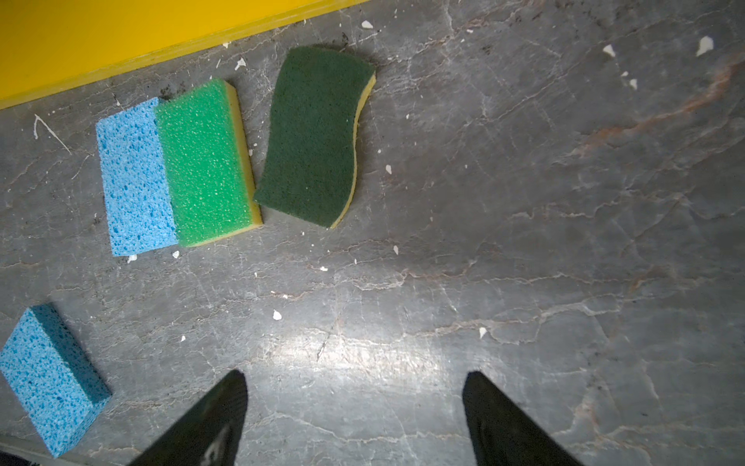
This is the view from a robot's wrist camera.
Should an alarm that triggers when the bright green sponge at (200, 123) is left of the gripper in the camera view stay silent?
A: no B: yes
A: no

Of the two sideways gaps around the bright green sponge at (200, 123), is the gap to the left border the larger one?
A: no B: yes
A: no

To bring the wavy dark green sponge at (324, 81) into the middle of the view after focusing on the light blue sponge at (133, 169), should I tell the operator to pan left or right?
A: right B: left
A: right

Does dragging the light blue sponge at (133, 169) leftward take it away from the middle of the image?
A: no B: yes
B: yes

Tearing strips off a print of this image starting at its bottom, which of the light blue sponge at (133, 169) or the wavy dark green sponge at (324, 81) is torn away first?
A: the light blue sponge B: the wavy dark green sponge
A: the light blue sponge

